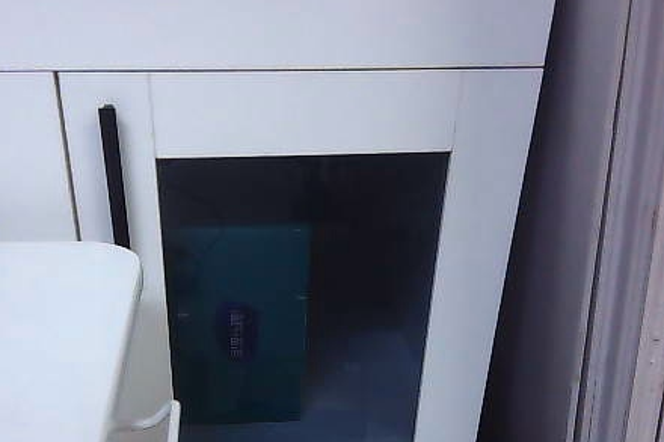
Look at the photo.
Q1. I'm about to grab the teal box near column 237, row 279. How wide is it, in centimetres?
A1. 13.2

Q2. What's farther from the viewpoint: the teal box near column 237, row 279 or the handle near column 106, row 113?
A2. teal box

